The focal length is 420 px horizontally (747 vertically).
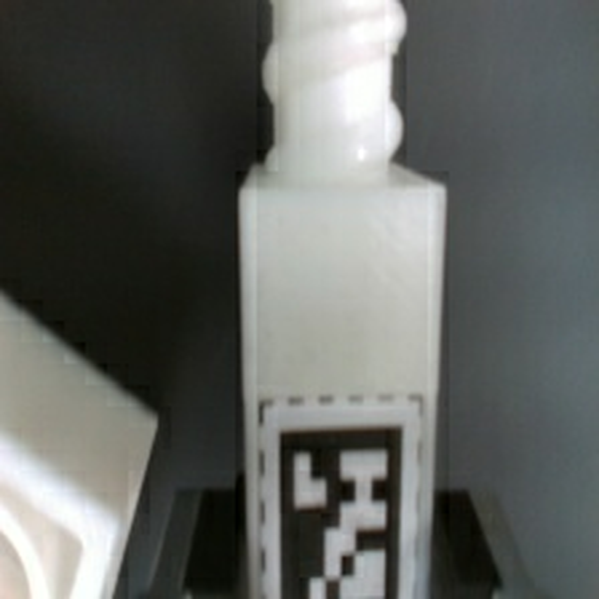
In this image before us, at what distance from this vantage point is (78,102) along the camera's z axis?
0.119 meters

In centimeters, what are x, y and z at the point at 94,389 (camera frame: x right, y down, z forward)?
(-6.3, 1.6, 12.9)

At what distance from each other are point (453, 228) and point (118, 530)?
0.108m

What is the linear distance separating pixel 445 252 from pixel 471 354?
22 mm

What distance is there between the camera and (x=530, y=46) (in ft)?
0.412

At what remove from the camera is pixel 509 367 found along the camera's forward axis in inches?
5.49

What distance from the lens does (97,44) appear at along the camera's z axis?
0.117 m

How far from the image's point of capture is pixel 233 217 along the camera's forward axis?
0.127 m

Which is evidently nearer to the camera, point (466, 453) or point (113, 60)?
point (113, 60)

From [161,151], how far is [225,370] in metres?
0.042

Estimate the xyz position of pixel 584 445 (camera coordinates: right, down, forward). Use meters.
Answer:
(0.096, 0.029, 0.145)

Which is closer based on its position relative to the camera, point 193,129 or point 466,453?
point 193,129

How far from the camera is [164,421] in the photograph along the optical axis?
13.3 centimetres

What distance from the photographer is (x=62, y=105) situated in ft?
0.390

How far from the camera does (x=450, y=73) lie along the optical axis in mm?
125

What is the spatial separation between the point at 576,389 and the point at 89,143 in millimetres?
160
